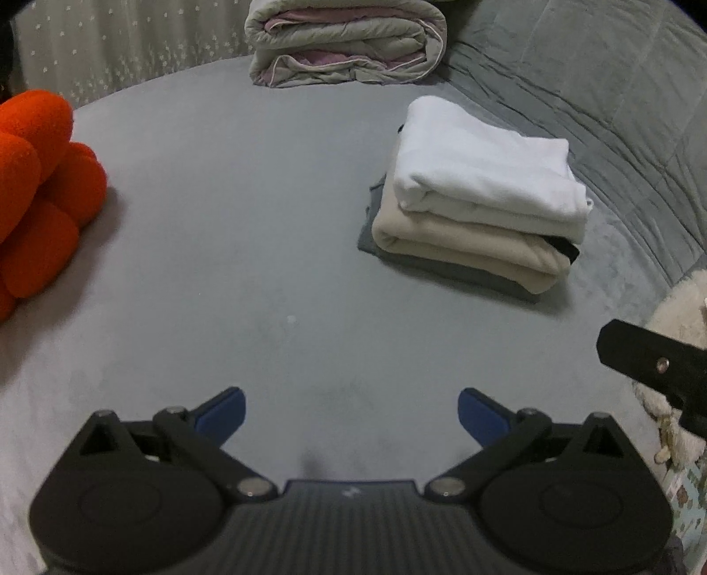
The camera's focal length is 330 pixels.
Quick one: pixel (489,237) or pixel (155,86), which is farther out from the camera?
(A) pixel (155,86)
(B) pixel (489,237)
(A)
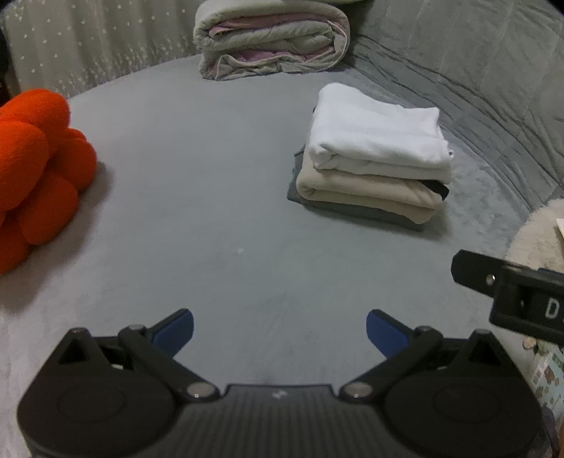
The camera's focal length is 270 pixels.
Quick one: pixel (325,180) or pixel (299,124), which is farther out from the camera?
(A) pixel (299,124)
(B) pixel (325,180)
(A)
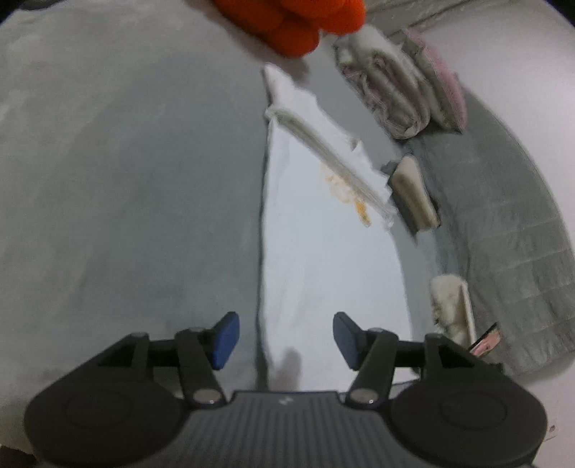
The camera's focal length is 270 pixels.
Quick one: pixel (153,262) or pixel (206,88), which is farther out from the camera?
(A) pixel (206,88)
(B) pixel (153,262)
(A)
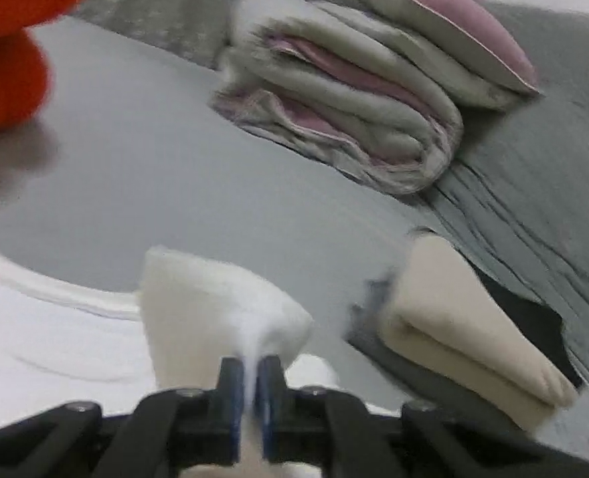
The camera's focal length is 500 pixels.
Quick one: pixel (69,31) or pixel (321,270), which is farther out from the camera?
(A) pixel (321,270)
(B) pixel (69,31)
(B)
